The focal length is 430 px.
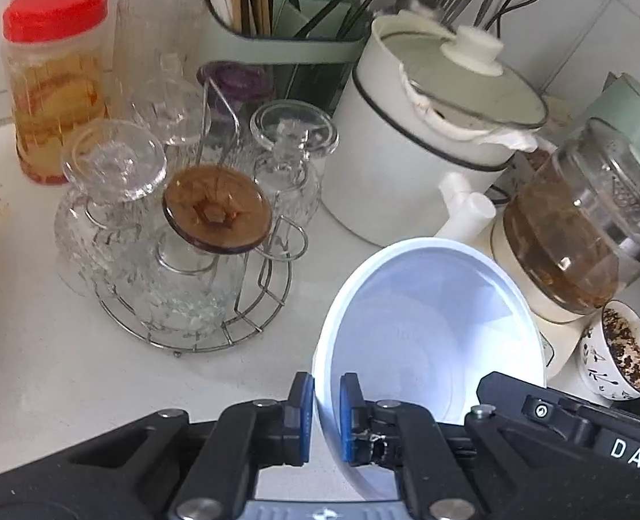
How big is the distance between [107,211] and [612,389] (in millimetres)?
496

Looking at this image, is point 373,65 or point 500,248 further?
point 500,248

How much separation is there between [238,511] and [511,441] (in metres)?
0.062

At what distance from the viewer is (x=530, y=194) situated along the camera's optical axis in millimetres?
389

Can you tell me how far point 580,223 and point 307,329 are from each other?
0.858 ft

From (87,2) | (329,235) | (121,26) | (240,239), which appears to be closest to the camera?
(240,239)

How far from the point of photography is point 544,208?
366 millimetres

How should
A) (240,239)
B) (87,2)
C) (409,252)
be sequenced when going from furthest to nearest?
(87,2)
(240,239)
(409,252)

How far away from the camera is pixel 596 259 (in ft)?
1.112

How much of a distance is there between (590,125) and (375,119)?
0.206 m

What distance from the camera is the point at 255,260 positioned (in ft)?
1.195

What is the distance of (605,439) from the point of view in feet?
0.367

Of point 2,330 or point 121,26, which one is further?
point 121,26

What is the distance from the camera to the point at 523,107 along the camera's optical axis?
315mm

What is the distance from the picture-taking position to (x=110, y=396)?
262 millimetres

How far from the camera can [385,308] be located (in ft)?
0.608

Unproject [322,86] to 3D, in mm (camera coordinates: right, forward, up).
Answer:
(2, 420, 180)

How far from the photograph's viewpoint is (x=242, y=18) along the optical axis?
315 mm

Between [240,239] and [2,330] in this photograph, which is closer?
[240,239]

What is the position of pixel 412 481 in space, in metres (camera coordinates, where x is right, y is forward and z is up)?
(0.016, 0.067, -0.038)

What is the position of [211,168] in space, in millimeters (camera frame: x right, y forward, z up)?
(-59, 226, 51)

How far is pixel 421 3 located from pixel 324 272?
0.321m

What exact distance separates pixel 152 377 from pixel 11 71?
27.5 centimetres
